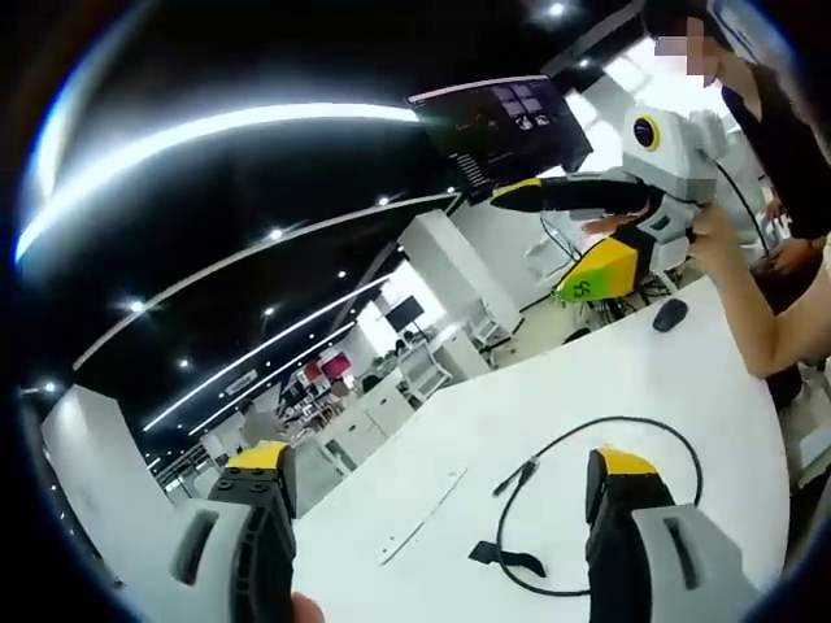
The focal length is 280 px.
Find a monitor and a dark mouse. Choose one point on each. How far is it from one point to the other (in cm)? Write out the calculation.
Monitor: at (408, 310), depth: about 442.1 cm
Dark mouse: at (670, 314), depth: about 45.1 cm
Offset in the image plane: about 98.7 cm
Depth offset = 442.1 - 45.1 = 397.0 cm
Total distance = sqrt(offset in the image plane^2 + depth offset^2) = sqrt(98.7^2 + 397.0^2) = 409.1 cm
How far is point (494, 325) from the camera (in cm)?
406.9
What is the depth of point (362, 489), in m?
0.78
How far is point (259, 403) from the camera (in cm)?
520.2
